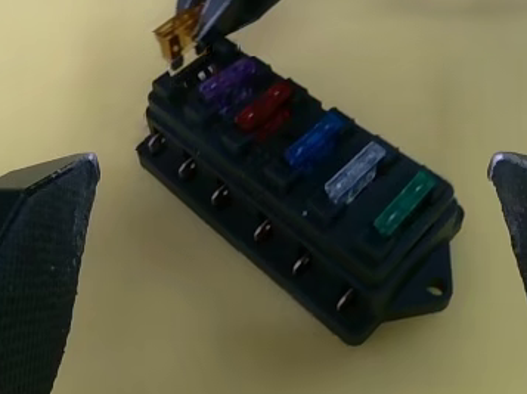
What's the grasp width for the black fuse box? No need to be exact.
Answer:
Roughly 5 cm.
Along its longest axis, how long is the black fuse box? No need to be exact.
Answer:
10 cm or so.
